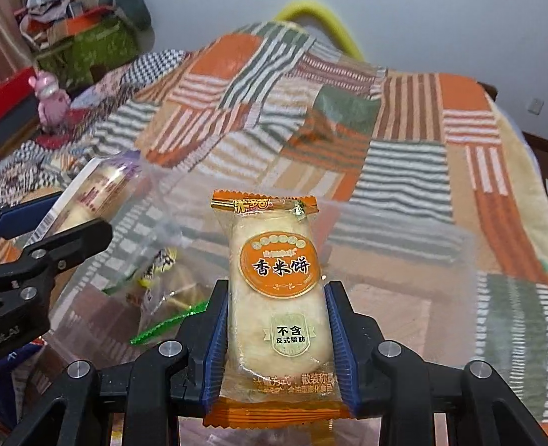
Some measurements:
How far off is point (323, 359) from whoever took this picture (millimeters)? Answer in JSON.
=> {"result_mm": 87}
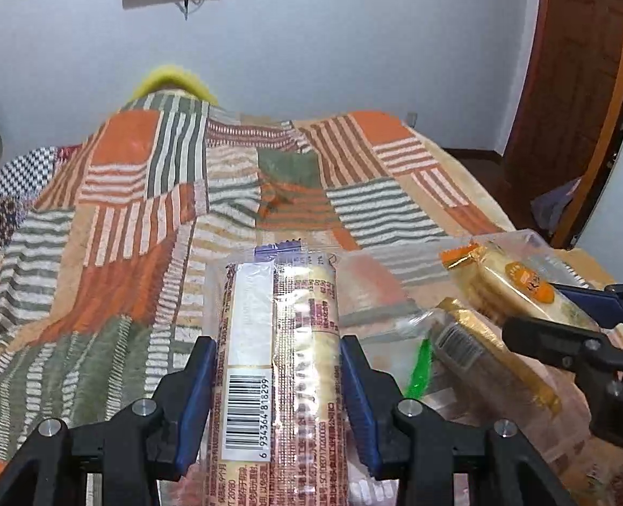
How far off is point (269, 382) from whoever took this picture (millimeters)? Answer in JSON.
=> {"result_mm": 96}
